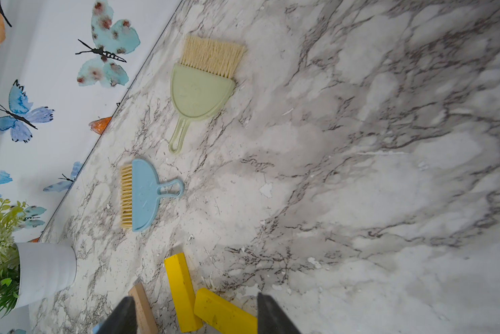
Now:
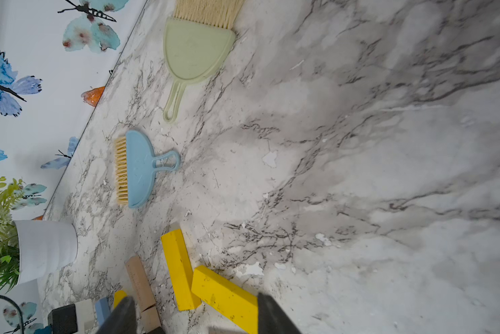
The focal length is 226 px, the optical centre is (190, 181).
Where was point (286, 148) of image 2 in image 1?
[280, 181]
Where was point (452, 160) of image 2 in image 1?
[414, 196]
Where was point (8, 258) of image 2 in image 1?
[9, 281]
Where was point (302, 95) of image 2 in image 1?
[292, 137]
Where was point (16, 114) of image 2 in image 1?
[26, 141]
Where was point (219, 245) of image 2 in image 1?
[221, 268]
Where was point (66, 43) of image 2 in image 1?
[79, 79]
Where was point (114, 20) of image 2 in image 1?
[125, 60]
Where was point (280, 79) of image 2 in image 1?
[273, 122]
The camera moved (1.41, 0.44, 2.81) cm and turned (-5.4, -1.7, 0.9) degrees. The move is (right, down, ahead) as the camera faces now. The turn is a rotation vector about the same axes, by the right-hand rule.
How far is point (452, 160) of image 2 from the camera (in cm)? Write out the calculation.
Match in image 1: (414, 196)
Lens distortion: small
Corrected for the turn = (414, 196) rotated by (5.4, 1.7, -0.9) degrees = (427, 171)
Disparity in x = 427 - 452 = -25 px
Pixels from centre = 427 - 190 = 237 px
Depth = (focal length * move right - pixels from centre * move ahead) / disparity = (226 * 1.41 - 237 * 2.81) / (-25) = (318.66 - 665.97) / (-25) = -347.31 / (-25) = 13.9 cm
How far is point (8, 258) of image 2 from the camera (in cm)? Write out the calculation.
Match in image 1: (9, 281)
Lens distortion: small, but non-square pixels can throw off triangulation
Depth: about 43.3 cm
